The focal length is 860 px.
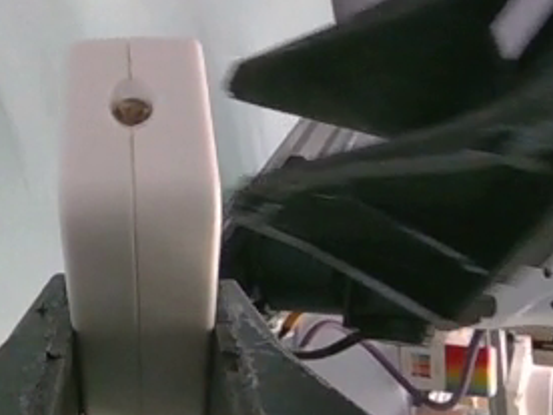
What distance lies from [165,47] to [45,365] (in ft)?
0.152

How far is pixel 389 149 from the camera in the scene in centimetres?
24.9

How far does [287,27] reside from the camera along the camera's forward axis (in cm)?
66.4

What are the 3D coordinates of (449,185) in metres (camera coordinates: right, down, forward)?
(0.046, -0.006, 0.245)

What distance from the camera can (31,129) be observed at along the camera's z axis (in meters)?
0.380

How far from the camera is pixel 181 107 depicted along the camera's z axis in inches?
4.41

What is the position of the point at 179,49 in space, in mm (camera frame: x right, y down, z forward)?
(-14, -22, 118)

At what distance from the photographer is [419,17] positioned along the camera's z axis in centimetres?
29.4

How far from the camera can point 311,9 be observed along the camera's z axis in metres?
0.706

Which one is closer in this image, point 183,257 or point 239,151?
point 183,257

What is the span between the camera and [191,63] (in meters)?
0.117

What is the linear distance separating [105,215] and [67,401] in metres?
0.024

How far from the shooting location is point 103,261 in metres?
0.110

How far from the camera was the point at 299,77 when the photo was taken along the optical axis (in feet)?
1.005

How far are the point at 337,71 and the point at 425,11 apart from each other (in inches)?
1.40

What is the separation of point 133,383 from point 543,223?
0.150 metres

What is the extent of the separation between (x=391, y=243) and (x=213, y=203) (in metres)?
0.160

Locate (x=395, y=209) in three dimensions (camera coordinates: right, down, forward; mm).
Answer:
(33, 0, 254)
